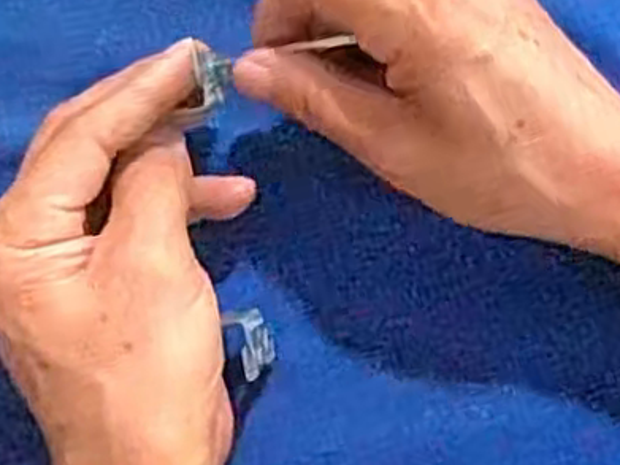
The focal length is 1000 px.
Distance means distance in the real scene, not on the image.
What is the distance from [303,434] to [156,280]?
101 mm

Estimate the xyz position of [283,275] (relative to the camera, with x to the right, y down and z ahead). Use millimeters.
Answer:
(-9, 14, 357)

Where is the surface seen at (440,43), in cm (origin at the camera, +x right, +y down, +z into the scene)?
(3.7, -5.3, 27.7)

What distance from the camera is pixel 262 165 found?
1.152 feet

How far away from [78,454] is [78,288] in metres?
0.05

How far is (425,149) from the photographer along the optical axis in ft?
0.98

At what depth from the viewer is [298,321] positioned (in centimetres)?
35.9

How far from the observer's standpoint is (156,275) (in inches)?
11.23

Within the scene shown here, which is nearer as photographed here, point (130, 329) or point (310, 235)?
point (130, 329)

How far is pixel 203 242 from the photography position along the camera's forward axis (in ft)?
1.14

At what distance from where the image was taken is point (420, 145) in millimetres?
298

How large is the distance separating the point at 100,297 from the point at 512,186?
0.12 m

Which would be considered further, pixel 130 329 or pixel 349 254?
pixel 349 254

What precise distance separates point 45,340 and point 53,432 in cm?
2.9

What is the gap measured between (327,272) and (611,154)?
4.47 inches

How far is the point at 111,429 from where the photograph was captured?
11.30 inches

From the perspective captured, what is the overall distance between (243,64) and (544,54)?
0.10 meters

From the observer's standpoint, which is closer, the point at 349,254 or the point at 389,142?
the point at 389,142

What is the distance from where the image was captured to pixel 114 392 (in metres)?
0.28

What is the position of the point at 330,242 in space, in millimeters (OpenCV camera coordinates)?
(8, 3, 360)

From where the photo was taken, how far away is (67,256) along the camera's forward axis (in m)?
0.29
